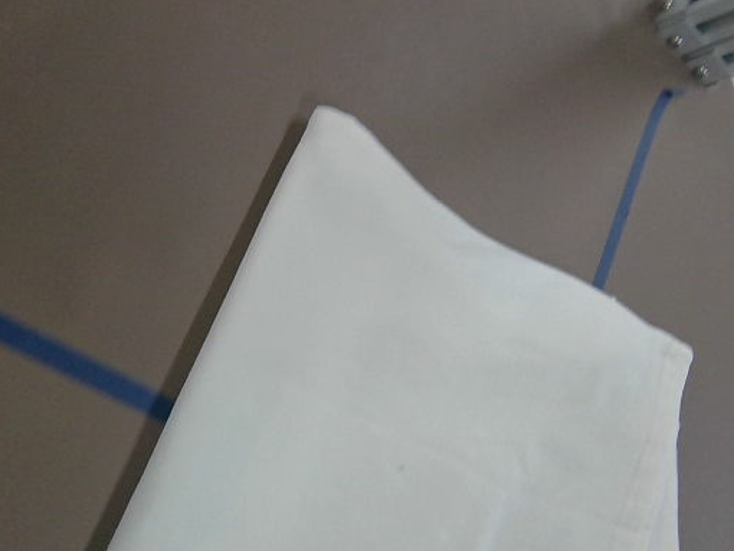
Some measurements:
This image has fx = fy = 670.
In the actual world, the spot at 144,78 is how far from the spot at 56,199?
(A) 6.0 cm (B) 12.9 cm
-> (A)
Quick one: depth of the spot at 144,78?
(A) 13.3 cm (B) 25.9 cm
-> (B)
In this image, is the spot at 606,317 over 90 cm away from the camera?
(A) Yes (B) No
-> (B)
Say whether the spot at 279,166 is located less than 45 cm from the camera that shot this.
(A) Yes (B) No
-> (A)
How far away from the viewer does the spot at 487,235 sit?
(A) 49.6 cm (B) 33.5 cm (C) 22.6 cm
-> (B)
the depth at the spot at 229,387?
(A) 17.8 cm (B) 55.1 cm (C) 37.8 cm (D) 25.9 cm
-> (D)
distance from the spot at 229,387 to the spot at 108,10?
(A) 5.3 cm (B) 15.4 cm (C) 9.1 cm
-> (B)
